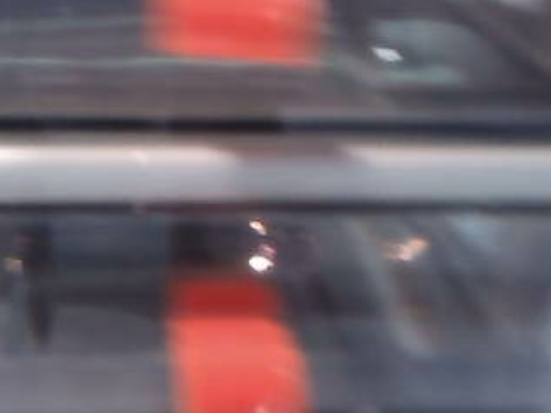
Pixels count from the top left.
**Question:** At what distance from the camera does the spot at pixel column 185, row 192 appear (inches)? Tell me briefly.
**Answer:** The range from the camera to the spot at pixel column 185, row 192 is 4.7 in.

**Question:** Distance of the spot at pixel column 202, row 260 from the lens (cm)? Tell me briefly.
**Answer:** The spot at pixel column 202, row 260 has a depth from the camera of 13.6 cm.

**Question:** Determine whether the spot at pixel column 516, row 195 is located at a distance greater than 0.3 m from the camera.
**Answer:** No

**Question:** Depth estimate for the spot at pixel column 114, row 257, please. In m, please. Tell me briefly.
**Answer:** The z-distance from the camera to the spot at pixel column 114, row 257 is 0.132 m.

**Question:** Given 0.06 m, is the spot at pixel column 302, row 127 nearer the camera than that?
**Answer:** No

